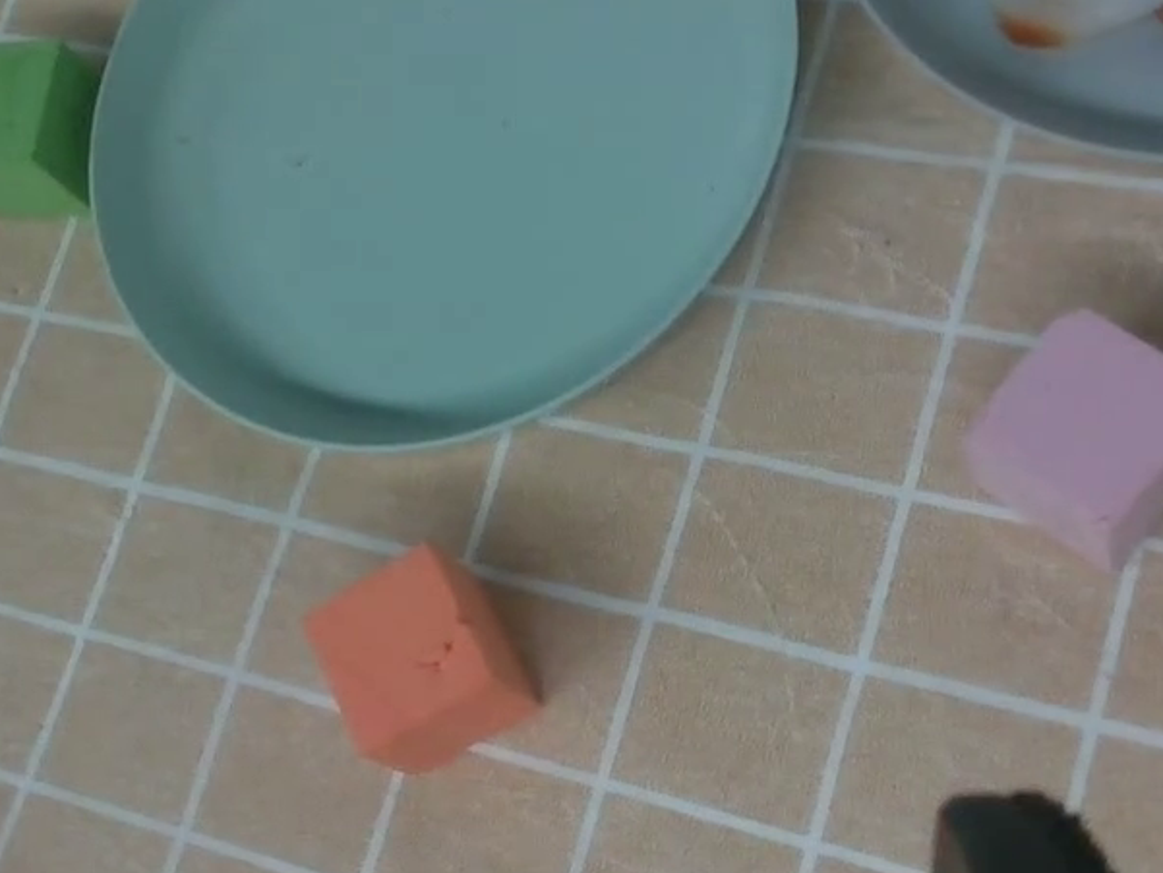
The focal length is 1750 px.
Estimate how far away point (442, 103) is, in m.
0.454
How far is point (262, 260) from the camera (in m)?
0.458
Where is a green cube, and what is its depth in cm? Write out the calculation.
Position in the image: (12, 126)
Opposite edges: (2, 217), (18, 44)
Span in the image = sqrt((18 - 2)^2 + (217 - 44)^2) = 174 px
Real span ≈ 4.7 cm
Depth = focal length * real span / span in the image = 1750 * 4.7 / 174 = 47.3 cm
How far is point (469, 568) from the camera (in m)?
0.416
